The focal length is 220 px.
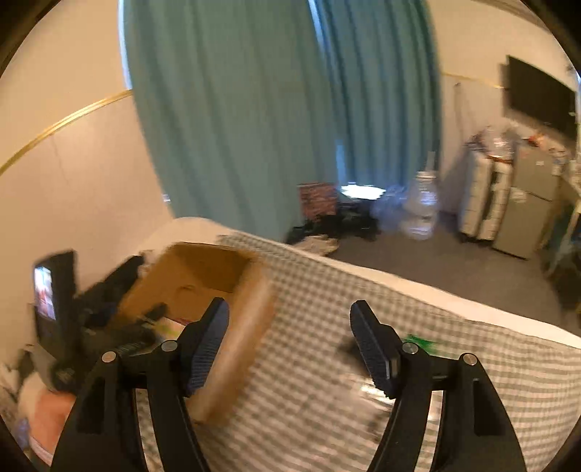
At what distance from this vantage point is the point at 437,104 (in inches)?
45.17

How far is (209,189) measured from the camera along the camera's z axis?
0.959m

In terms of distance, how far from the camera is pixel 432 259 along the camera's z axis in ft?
3.974

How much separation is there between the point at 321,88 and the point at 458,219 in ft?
4.968

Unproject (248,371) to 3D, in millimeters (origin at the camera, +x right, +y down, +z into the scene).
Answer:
(-72, 214, 324)

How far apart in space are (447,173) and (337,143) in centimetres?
98.1

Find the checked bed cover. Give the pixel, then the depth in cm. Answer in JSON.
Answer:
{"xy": [327, 309], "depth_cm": 40.2}

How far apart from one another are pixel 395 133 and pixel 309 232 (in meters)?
1.098

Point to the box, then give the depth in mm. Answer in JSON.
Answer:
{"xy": [218, 276], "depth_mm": 431}

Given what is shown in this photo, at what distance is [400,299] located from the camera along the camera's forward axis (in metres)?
0.368

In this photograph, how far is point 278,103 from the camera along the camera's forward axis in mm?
1132

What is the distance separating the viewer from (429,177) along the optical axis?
114.3 cm

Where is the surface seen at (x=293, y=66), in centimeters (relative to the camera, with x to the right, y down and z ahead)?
(1.0, -116.2, 113.6)

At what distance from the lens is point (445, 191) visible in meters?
1.465

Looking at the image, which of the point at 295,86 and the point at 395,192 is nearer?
the point at 295,86

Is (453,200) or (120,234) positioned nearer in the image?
(120,234)

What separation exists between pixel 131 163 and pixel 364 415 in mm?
899

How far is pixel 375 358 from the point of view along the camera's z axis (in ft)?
0.232

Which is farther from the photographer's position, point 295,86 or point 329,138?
point 329,138
